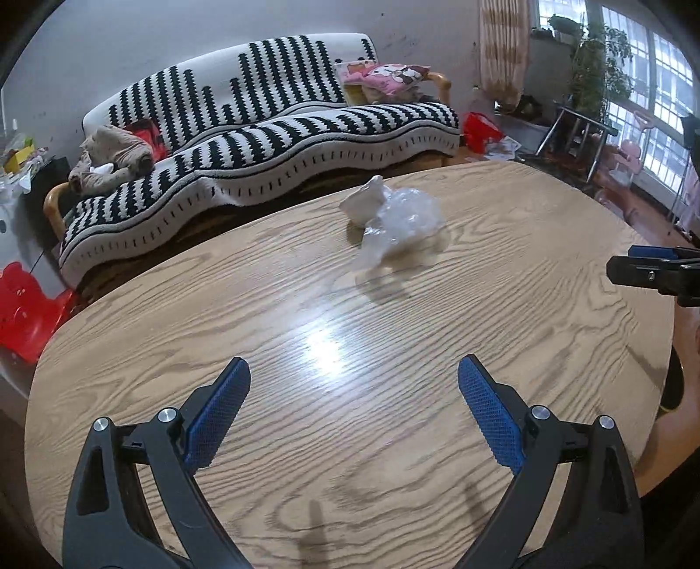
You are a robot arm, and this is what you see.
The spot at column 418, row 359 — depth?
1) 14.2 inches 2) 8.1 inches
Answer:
2) 8.1 inches
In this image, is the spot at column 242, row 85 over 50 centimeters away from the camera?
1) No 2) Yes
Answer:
2) Yes
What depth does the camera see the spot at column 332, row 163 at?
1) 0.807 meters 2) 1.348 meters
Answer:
1) 0.807 meters
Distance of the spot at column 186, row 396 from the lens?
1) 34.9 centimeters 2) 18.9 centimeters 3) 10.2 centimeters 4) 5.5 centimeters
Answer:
2) 18.9 centimeters
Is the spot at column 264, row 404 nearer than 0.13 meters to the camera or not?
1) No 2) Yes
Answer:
1) No
